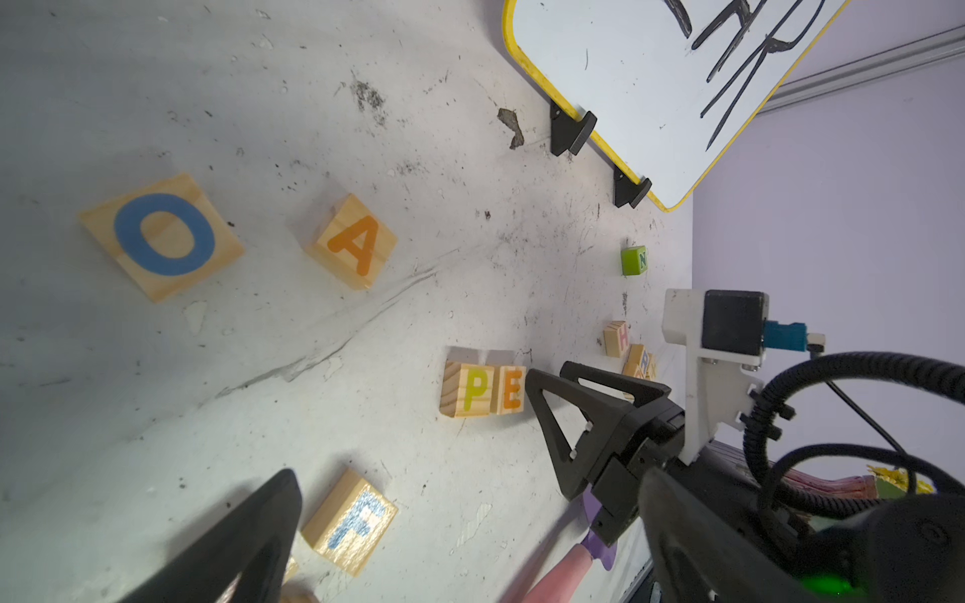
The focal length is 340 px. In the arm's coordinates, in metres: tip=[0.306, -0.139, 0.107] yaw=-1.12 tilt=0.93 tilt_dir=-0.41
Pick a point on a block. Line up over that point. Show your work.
Block: at (354, 243)
Spot straight below the gripper: (335, 423)
Gap right in the image ≈ -0.001 m
Gap up in the image ≈ 0.077 m
Image right, in the arm's axes = (cos(yaw), sin(yaw)) = (cos(-1.12), sin(-1.12)) = (0.436, -0.900)
Image up, in the arm's axes = (-sin(yaw), cos(yaw)) = (0.900, 0.436)
Move = gap right × image right + gap up × image up = -0.001 × (0.436, -0.900) + 0.077 × (0.900, 0.436) = (0.069, 0.034) m
New position = tip + move = (0.306, -0.139) + (0.069, 0.034) = (0.375, -0.105) m
Distance to move = √(0.069² + 0.034²) = 0.077 m
Lined up before moving (within 0.02 m)? 0.077 ≥ 0.02, so no
